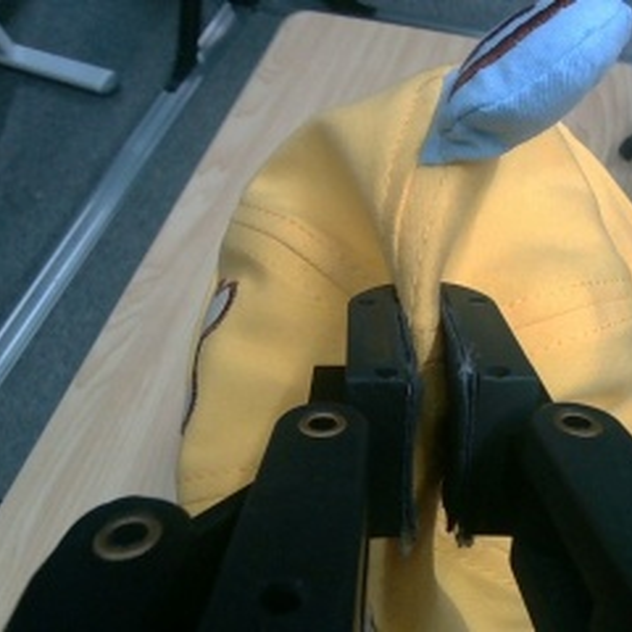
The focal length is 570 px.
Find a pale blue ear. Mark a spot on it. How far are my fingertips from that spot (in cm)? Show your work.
Where the fingertips would meet: at (412, 354), depth ≈ 11.4 cm
Pale blue ear: at (538, 61), depth ≈ 9.5 cm
Ahead = object depth - fingertip depth = 9.5 - 11.4 = -1.9 cm
Right of the fingertips ≈ 2.0 cm
Down from the fingertips ≈ -5.0 cm
Distance = √(ahead² + right² + down²) = √((-1.9)² + 2.0² + (-5.0)²) = 5.7 cm
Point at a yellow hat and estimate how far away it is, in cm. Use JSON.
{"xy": [520, 227], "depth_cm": 14.4}
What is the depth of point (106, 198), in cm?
136.4
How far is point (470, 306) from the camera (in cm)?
10.0
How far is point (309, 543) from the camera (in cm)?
5.4
